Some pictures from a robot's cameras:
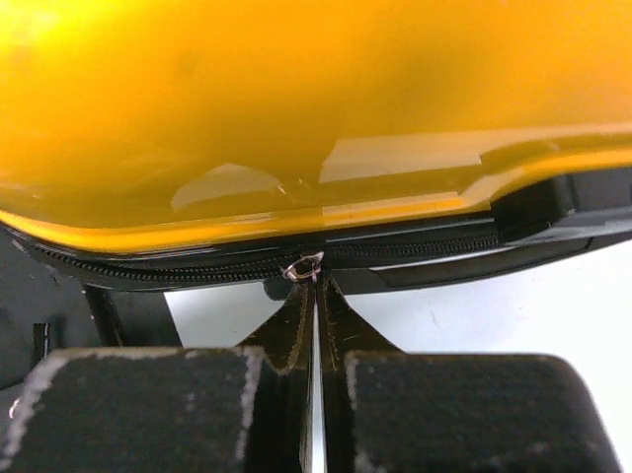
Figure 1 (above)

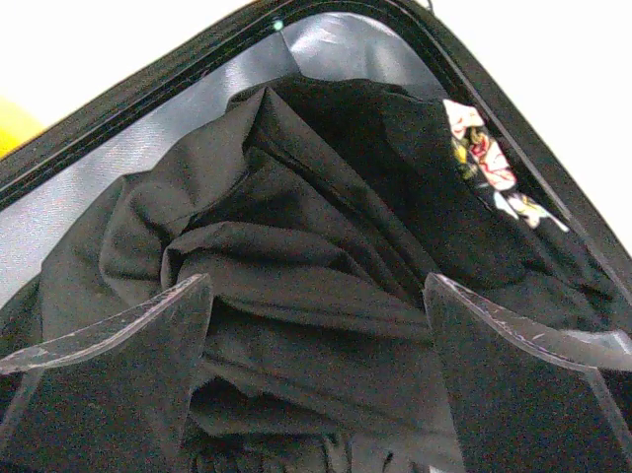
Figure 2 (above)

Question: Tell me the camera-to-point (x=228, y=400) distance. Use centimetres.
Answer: Roughly 22.9 cm.

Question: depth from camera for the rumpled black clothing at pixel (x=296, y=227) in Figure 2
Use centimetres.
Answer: Its depth is about 22.2 cm.

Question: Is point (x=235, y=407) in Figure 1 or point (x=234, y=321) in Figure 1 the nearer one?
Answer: point (x=235, y=407) in Figure 1

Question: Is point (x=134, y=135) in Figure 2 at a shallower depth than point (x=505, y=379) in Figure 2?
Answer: No

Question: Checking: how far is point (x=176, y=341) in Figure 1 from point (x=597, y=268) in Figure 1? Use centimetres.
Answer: They're about 31.4 cm apart.

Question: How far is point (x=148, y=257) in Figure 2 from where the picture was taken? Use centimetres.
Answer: Around 21.6 cm.

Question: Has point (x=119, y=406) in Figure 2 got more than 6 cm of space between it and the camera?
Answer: Yes

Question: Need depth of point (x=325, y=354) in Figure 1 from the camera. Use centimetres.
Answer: Looks like 7.8 cm.

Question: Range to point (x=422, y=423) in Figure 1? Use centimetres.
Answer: Close to 3.1 cm.

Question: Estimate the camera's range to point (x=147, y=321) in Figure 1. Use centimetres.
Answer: Approximately 25.1 cm.

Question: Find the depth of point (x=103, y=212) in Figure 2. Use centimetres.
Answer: I'd say 23.1 cm.

